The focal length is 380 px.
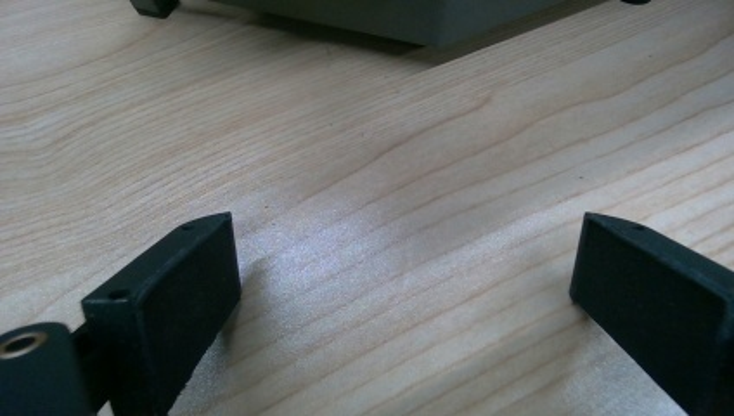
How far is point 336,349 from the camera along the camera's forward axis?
0.119 meters

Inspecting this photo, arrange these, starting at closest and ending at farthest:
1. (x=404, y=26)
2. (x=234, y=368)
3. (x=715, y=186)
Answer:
(x=234, y=368)
(x=715, y=186)
(x=404, y=26)

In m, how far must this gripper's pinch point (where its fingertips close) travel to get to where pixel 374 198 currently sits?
0.037

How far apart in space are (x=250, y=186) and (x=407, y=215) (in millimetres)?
65

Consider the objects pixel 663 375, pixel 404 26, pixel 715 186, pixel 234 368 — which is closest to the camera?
pixel 663 375

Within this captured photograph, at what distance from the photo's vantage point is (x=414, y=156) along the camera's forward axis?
15.8 centimetres

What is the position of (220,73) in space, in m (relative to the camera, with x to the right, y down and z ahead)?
(-0.076, -0.070, 0.194)

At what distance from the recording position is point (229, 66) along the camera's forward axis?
0.644 ft

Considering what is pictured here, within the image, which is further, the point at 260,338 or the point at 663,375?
the point at 260,338

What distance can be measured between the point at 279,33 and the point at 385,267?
152 millimetres

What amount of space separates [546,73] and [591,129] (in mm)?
37

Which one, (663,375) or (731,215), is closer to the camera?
(663,375)

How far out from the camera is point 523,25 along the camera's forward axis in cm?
20.2

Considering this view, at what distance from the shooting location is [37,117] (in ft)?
0.602

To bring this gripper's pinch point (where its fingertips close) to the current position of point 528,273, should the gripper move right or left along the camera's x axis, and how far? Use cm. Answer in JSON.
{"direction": "right", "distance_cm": 4.6}

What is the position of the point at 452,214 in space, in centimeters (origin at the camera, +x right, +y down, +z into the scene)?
(3.2, 0.2, 14.3)

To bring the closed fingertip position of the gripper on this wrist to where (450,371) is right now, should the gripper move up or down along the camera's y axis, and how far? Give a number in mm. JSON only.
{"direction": "down", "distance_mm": 43}

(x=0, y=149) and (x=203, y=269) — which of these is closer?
(x=203, y=269)

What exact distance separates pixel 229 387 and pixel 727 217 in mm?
183

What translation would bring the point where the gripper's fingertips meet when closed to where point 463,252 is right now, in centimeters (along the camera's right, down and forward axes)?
(2.5, 0.8, 2.1)

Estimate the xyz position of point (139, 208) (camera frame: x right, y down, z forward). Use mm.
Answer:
(-93, 0, 152)

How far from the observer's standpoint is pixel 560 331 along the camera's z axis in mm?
120

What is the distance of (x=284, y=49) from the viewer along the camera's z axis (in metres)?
0.201

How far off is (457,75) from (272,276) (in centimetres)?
12.9

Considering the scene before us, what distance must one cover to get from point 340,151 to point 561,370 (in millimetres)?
113

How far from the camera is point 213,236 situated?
86 millimetres

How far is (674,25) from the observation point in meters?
0.194
